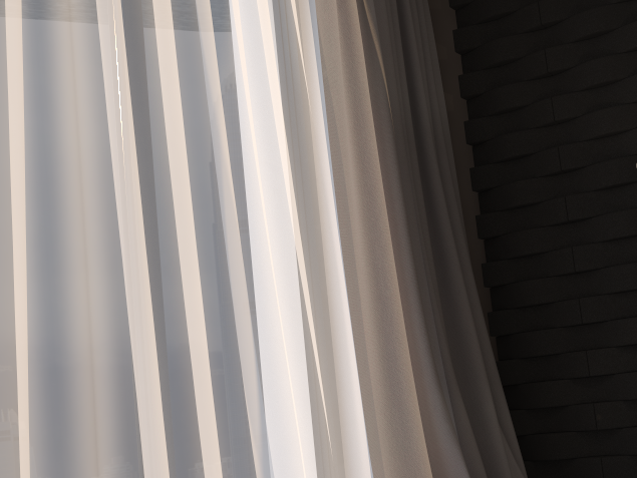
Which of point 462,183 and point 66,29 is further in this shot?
point 462,183

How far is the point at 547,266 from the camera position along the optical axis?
336 cm

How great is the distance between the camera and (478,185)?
11.7 ft

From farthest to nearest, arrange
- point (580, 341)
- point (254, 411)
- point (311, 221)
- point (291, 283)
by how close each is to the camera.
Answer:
point (580, 341) → point (311, 221) → point (291, 283) → point (254, 411)

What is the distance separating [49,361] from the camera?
1.74 m

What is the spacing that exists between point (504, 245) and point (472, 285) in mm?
210

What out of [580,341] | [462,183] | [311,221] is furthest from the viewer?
[462,183]

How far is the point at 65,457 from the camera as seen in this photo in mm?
1711

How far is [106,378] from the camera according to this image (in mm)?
1838

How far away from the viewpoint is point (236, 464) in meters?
2.15

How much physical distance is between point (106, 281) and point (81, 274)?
92mm

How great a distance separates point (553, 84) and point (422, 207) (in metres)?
0.75

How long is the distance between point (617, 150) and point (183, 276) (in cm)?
191

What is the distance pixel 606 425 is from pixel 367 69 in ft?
5.11

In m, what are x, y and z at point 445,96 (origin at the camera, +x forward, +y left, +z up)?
(3.78, -0.55, 0.62)

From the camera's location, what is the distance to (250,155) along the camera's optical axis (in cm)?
239

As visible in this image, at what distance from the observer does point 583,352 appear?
3.22 meters

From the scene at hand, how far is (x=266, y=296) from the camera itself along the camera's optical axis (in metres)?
2.36

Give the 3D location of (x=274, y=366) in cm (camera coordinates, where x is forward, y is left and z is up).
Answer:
(234, 11, -33)

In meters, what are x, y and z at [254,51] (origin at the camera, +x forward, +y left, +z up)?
(2.55, 0.18, 0.53)

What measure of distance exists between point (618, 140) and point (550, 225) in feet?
1.38
